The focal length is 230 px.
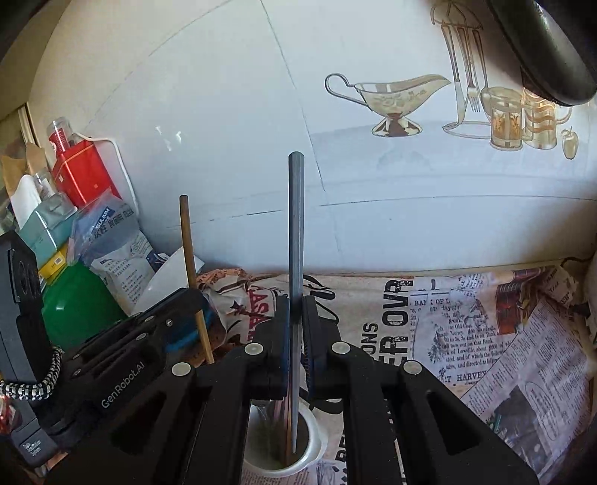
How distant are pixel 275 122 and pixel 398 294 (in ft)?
1.02

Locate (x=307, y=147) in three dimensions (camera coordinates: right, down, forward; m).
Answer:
(0.011, -0.110, 0.252)

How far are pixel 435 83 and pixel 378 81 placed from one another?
0.206ft

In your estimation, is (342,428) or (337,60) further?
(342,428)

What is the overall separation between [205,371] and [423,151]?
0.891ft

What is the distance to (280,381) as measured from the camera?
0.217 ft

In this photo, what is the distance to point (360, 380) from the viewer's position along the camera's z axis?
61 millimetres

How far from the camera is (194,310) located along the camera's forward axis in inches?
5.81

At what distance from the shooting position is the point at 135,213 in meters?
0.37

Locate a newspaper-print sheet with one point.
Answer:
[485, 336]

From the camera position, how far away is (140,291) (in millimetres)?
301

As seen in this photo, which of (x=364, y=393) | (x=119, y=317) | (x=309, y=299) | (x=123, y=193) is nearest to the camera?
(x=364, y=393)

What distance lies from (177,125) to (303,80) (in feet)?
0.61

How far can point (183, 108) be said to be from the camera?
0.802ft

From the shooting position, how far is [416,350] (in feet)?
0.89

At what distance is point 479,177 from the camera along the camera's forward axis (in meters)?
0.21

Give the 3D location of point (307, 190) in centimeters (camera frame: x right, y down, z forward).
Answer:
(1.2, -6.7, 29.1)

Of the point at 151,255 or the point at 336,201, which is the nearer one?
the point at 336,201
